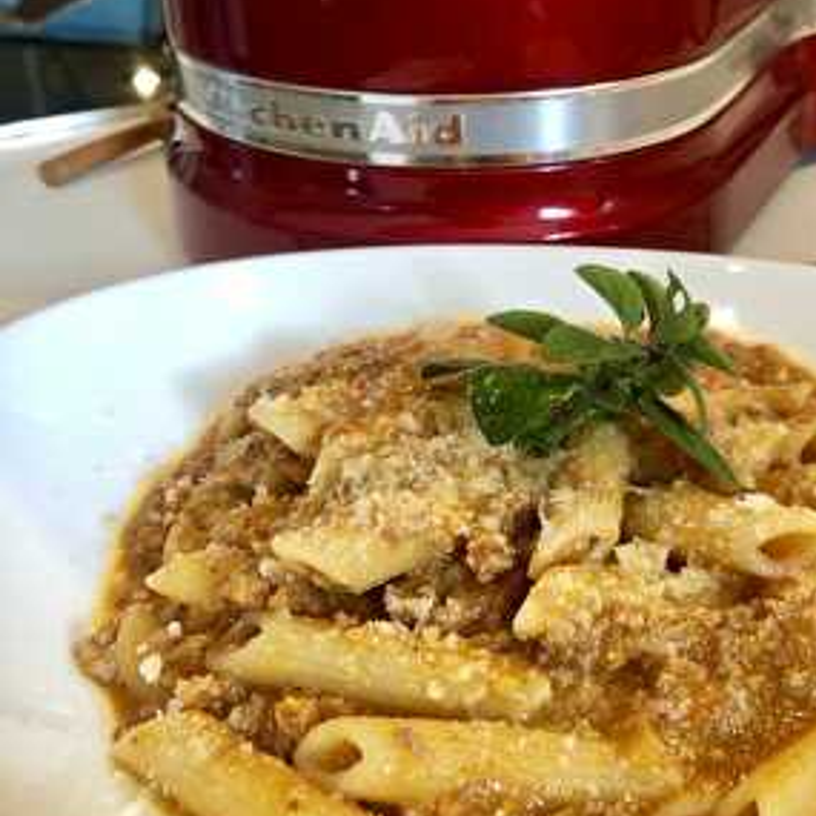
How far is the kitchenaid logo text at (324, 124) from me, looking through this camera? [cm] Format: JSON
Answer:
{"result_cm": 71.0}
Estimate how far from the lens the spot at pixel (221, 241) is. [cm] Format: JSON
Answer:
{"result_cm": 75.5}
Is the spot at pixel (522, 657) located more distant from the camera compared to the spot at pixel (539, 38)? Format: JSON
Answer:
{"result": false}
